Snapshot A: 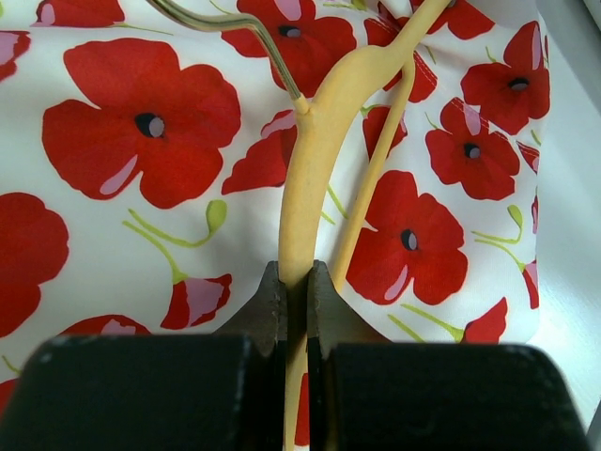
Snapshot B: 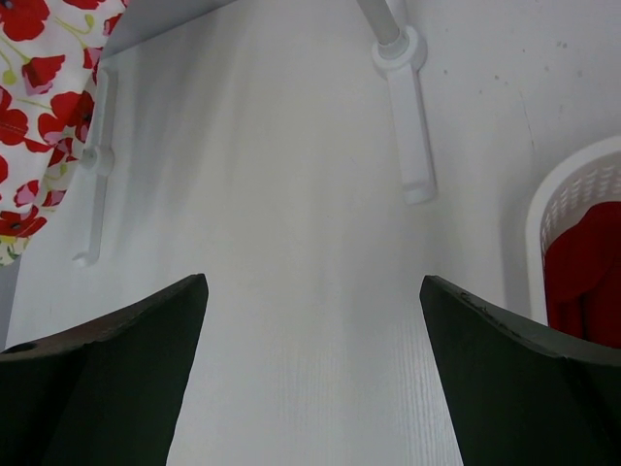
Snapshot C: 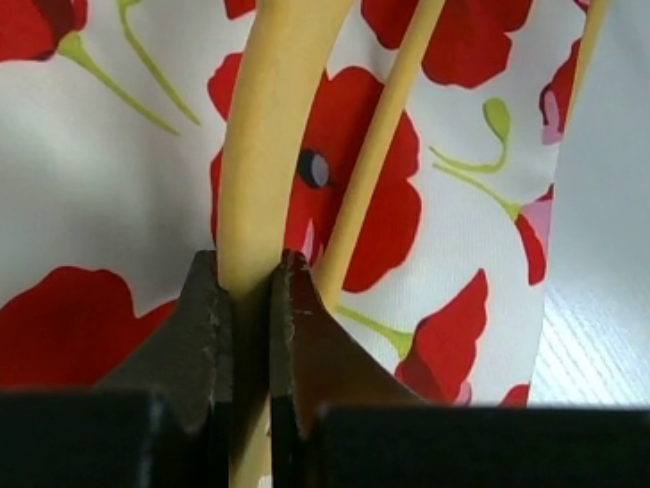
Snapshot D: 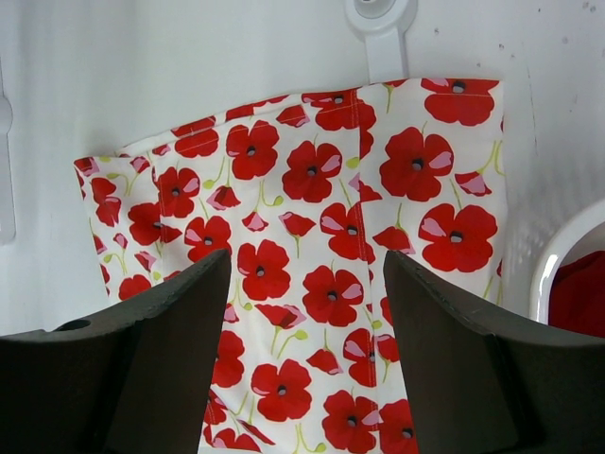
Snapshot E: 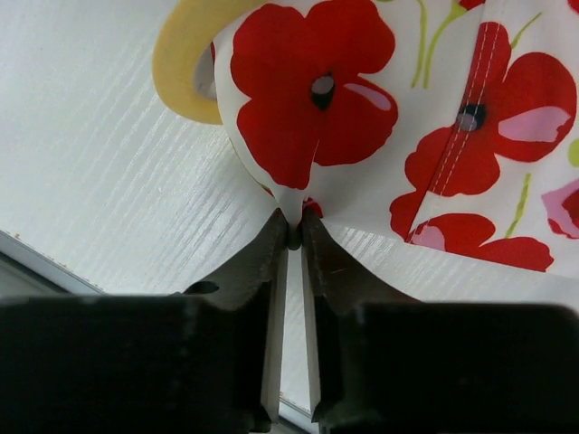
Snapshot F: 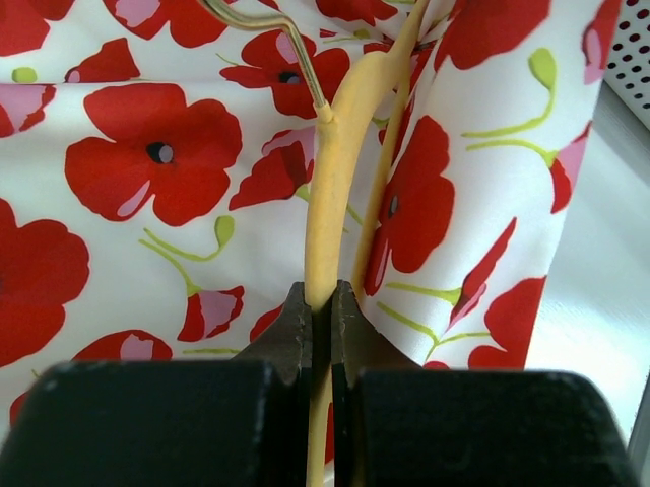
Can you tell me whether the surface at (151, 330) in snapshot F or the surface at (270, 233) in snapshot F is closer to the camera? The surface at (151, 330) in snapshot F.
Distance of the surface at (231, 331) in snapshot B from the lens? 0.485 m.
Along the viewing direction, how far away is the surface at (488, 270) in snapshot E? 0.162 m.
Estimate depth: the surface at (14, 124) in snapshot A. 0.119 m.
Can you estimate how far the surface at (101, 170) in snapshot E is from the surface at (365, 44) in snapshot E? 0.123 m.
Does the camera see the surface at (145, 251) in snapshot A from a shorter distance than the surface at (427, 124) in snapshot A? Yes.
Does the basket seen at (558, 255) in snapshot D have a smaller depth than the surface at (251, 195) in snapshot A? No.
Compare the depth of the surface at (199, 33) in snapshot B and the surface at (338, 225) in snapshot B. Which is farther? The surface at (199, 33) in snapshot B.
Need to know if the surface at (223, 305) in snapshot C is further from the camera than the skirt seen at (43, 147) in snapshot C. No.
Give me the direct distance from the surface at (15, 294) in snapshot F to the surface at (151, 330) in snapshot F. 0.052 m.
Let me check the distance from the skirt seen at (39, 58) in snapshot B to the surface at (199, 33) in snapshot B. 0.311 m.
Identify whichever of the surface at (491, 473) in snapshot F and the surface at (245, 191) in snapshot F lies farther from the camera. The surface at (245, 191) in snapshot F.
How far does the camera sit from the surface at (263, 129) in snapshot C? 0.119 m.
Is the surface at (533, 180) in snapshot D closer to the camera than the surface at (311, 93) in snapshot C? No.
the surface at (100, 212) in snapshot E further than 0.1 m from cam Yes.
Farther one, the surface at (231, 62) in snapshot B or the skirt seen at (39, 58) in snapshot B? The surface at (231, 62) in snapshot B.
